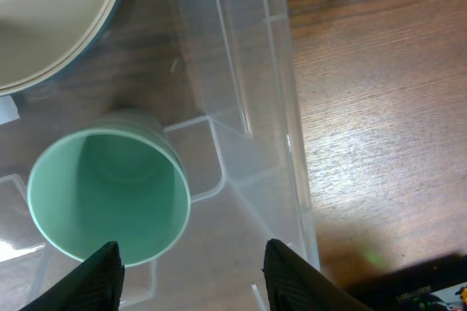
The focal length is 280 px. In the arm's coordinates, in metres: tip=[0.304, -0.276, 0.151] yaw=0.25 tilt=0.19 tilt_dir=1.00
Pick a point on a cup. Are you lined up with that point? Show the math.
Cup: pixel (118, 148)
Spot straight below the gripper: (170, 135)
Error right in the image ≈ -0.044 m
Error up in the image ≈ -0.008 m
Image right, in the arm's axes = (cos(yaw), sin(yaw)) = (cos(0.25), sin(0.25)) = (0.969, 0.247)
Image up, in the arm's axes = (-sin(yaw), cos(yaw)) = (-0.247, 0.969)
Move = error right × image right + error up × image up = -0.044 × (0.969, 0.247) + (-0.008) × (-0.247, 0.969) = (-0.041, -0.019) m
Target = tip + move = (0.304, -0.276) + (-0.041, -0.019) = (0.263, -0.295) m
Length of the move = √((-0.041)² + (-0.019)²) = 0.045 m
Lined up (within 0.02 m)? 0.045 ≥ 0.02, so no
